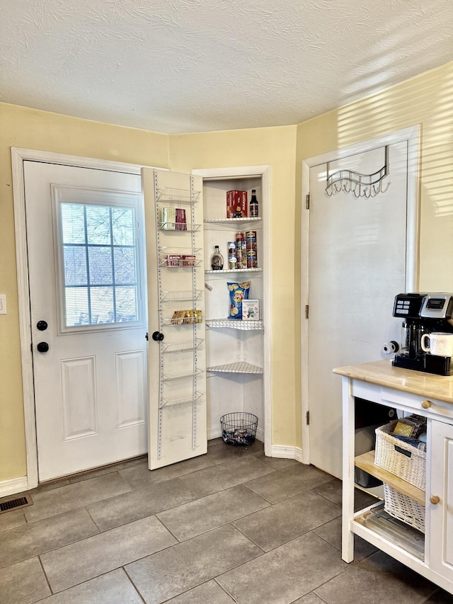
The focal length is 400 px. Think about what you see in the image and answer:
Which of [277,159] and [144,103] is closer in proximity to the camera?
[144,103]

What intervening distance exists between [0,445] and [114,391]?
2.51 ft

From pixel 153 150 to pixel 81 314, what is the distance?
1329 millimetres

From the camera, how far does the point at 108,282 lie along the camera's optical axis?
2.86 m

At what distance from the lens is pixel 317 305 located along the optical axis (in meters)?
2.76

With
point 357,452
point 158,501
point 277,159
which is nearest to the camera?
point 357,452

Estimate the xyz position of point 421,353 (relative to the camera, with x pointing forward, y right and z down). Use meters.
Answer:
(1.84, 0.89, 0.24)

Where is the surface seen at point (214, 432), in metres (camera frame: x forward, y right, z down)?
(3.39, -0.10, 1.10)

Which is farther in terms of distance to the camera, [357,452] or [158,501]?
[158,501]

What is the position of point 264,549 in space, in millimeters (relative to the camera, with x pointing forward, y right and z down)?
(2018, 190, 1237)

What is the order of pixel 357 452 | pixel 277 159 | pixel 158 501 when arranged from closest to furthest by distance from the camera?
pixel 357 452 < pixel 158 501 < pixel 277 159

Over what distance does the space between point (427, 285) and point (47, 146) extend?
8.00ft

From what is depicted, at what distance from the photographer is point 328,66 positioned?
6.62 ft

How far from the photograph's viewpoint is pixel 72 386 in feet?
9.07

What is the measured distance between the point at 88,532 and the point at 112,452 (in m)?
0.79

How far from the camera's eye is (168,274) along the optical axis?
2859 millimetres

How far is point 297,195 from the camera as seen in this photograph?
2873 mm

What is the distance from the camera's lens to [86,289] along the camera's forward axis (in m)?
2.78

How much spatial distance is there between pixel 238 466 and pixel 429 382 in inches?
66.3

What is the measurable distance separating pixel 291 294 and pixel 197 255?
74 cm

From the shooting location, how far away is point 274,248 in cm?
294

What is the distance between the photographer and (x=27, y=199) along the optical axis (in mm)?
2549
